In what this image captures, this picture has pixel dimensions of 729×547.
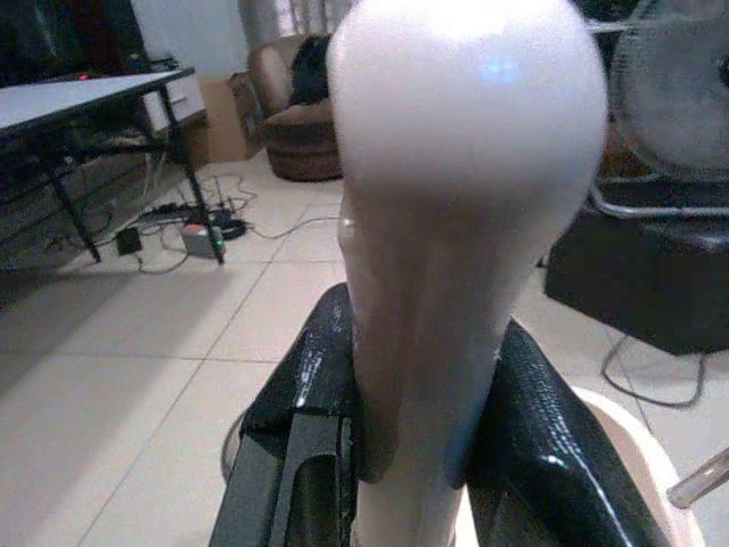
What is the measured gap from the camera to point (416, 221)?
0.06 metres

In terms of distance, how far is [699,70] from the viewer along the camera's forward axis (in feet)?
2.88

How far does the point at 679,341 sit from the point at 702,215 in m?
0.28

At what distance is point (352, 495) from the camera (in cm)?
6.1

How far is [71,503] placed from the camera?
905 mm

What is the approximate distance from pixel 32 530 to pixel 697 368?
138.5 centimetres

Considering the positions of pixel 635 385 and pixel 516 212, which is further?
pixel 635 385

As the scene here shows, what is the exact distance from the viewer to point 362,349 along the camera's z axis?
6.1 centimetres

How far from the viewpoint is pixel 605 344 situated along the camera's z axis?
3.602 feet

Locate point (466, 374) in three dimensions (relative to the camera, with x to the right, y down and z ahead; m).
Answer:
(0.012, 0.013, 0.059)

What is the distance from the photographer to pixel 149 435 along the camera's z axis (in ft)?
3.34

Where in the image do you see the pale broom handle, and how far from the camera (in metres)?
[456, 227], 0.059 metres

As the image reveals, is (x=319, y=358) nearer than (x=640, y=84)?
Yes

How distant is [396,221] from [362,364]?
20 mm

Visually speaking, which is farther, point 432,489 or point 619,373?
point 619,373

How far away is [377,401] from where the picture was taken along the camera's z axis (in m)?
0.06

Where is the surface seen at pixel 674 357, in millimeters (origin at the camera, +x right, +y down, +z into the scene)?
(689, 186, 1037)

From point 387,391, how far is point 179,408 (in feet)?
3.76
